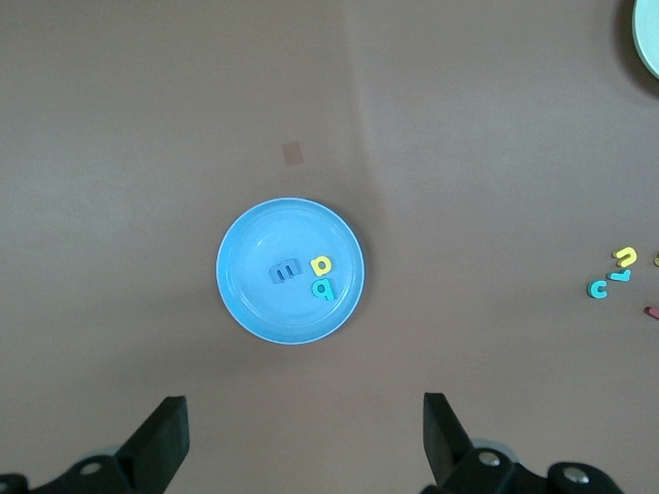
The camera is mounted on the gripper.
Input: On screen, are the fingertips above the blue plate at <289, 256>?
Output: No.
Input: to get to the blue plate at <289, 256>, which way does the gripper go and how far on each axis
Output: Go 4.9 centimeters to the left, 2.1 centimeters up and 38.8 centimeters forward.
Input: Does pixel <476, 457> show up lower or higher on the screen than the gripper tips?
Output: Pixel <476, 457> is lower in the picture.
